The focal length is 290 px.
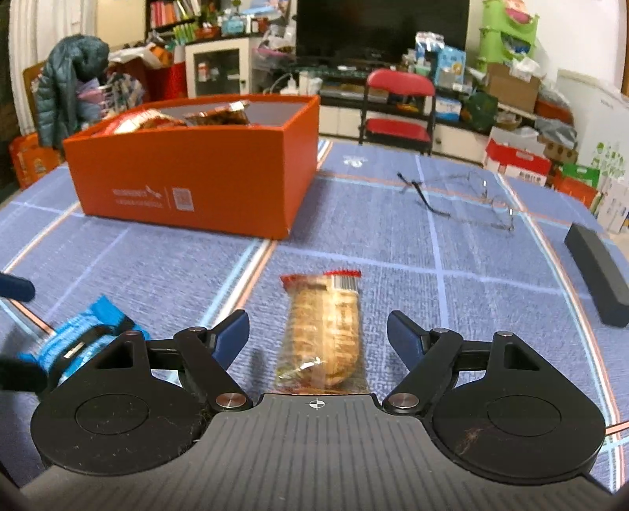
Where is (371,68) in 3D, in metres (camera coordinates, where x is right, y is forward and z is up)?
(0.284, 1.414, 1.004)

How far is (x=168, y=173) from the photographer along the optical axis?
0.235m

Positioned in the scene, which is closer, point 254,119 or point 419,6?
point 254,119

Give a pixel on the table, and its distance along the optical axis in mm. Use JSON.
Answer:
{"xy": [393, 244], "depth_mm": 270}

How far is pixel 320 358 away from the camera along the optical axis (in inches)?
5.90

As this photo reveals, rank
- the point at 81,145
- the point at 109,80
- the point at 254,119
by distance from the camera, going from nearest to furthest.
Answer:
the point at 81,145, the point at 254,119, the point at 109,80

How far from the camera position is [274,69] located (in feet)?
4.807

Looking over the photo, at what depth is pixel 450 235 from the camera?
287 millimetres

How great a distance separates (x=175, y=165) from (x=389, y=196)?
0.240 m

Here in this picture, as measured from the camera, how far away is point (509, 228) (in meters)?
0.304

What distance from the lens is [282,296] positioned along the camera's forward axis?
0.700 feet

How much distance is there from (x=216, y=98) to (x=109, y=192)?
19.0 centimetres

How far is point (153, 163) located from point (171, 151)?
27 mm

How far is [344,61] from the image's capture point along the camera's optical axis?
57.92 inches

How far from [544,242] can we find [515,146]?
1.206 m

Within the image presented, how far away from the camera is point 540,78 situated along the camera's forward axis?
104.3cm

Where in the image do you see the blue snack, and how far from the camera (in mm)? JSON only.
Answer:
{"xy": [85, 338], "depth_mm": 138}

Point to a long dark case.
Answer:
(600, 275)

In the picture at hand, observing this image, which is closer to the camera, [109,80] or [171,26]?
[109,80]

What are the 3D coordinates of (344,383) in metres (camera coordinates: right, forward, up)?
(0.013, 0.146, -0.074)
